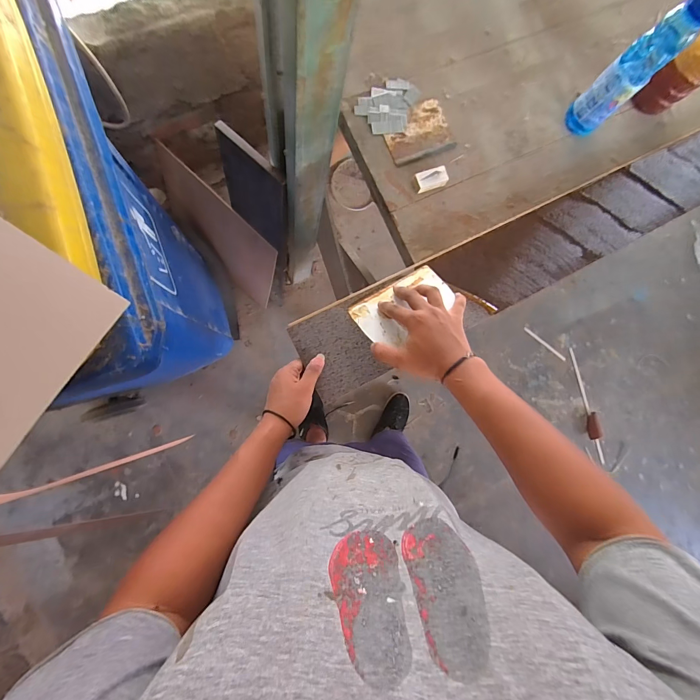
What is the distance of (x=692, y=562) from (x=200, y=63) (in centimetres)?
119.9

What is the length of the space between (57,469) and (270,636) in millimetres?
1470

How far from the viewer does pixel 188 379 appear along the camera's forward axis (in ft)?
4.162

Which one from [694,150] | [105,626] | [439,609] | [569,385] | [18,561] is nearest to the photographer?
[439,609]

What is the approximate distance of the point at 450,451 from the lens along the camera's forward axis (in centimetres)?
137.6

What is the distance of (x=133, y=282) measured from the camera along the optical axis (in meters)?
0.364

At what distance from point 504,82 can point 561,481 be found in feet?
2.231

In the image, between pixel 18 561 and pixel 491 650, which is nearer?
pixel 491 650

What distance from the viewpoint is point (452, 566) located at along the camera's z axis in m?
0.232

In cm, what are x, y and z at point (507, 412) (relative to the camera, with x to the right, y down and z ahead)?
(17.2, 6.9, 36.8)

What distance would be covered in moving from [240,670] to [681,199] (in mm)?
962

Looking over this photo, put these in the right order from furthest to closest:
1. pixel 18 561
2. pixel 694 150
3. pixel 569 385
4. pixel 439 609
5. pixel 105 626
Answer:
1. pixel 569 385
2. pixel 18 561
3. pixel 694 150
4. pixel 105 626
5. pixel 439 609

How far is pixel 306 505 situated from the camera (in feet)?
1.038

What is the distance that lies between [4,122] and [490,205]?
0.630 metres

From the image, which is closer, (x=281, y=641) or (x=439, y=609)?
(x=281, y=641)

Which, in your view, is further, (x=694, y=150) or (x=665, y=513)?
(x=665, y=513)

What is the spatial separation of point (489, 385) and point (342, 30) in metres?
0.431

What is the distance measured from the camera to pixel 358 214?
135.3 centimetres

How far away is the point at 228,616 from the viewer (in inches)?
7.70

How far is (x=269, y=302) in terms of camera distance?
1314 millimetres

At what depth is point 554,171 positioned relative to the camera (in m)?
0.618

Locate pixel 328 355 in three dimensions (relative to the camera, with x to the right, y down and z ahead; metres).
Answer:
(-0.033, 0.009, 0.513)

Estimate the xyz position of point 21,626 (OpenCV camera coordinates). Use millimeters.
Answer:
(-1130, 952, 1155)
